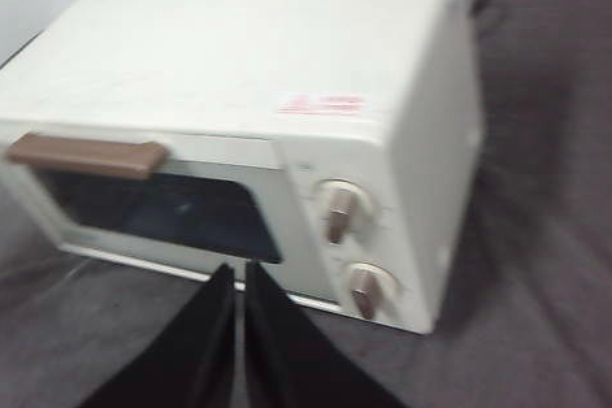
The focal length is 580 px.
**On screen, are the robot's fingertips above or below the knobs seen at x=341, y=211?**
The robot's fingertips appear below the knobs seen at x=341, y=211 in the camera image.

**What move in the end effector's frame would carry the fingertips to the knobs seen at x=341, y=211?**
It's 5.6 centimeters to the right, 7.8 centimeters down and 17.7 centimeters forward in the gripper's frame.

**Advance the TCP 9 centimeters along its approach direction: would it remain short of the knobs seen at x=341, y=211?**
Yep.

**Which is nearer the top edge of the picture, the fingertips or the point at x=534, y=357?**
The fingertips are closer to the top edge than the point at x=534, y=357.

